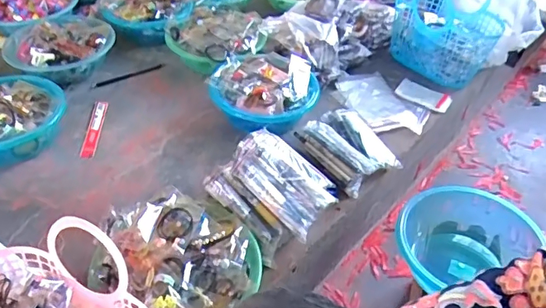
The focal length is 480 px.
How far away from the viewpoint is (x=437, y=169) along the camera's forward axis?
124.3 centimetres

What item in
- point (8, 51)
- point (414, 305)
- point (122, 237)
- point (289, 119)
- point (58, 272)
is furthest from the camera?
point (8, 51)

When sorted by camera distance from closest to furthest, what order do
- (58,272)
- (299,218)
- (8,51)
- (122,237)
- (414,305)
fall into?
(414,305)
(58,272)
(122,237)
(299,218)
(8,51)

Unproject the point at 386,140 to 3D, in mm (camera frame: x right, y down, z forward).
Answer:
(239, -29, 1018)

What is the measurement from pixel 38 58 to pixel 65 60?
6.6 cm

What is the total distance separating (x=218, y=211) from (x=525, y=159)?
0.93 metres

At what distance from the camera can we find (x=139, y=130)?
102.3 cm

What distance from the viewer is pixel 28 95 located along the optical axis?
3.182ft

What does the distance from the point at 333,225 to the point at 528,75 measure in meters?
1.14

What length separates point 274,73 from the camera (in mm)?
1048

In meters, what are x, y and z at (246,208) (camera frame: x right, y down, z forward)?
(-0.042, 0.087, 0.779)

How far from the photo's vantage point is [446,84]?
1.20m

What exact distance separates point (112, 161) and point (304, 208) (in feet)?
1.38

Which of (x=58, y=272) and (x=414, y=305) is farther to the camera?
(x=58, y=272)

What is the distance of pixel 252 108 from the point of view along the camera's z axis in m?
0.96

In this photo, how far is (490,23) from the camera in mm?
1180

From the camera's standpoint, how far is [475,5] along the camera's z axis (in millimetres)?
1279

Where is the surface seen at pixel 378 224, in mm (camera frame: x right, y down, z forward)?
(245, 164, 1122)

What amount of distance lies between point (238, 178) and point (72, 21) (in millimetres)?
739

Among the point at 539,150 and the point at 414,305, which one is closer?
the point at 414,305

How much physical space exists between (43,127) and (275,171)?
0.49m

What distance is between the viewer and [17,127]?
0.89 metres

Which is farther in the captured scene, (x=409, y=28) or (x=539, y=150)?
(x=539, y=150)
